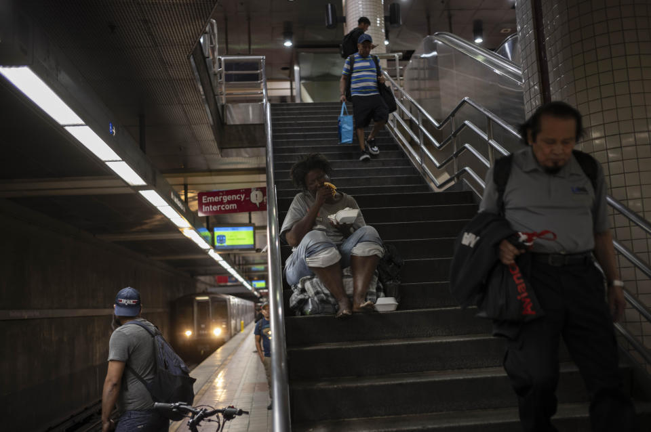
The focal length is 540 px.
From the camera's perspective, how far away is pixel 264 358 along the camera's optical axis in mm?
8938

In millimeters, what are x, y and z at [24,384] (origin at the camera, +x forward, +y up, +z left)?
(8797, -2727, 4868)

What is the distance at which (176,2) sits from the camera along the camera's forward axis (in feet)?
17.7

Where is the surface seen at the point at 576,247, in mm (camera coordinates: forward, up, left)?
(2115, -123, -978)

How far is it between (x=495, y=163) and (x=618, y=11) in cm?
230

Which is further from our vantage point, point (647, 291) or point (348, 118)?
point (348, 118)

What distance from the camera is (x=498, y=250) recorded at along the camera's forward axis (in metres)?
2.10

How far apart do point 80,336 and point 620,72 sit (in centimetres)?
1133

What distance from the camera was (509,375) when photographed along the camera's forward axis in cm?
212

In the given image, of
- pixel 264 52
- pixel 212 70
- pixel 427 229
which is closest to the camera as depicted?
pixel 427 229

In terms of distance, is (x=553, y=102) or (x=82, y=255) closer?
(x=553, y=102)

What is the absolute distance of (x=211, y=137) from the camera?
33.9ft

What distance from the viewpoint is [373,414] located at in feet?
9.68

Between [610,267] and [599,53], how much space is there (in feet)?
7.13

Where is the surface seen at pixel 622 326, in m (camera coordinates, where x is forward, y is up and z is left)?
(3.23, -0.66, -1.76)

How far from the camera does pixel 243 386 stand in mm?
11359

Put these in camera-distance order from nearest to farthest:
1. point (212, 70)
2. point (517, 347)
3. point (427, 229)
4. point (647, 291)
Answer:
point (517, 347), point (647, 291), point (427, 229), point (212, 70)

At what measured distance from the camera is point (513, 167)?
2254 mm

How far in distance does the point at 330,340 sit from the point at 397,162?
4.06 meters

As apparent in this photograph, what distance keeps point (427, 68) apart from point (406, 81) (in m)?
1.58

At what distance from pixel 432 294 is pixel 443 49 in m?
6.08

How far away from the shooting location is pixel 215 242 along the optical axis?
1377cm
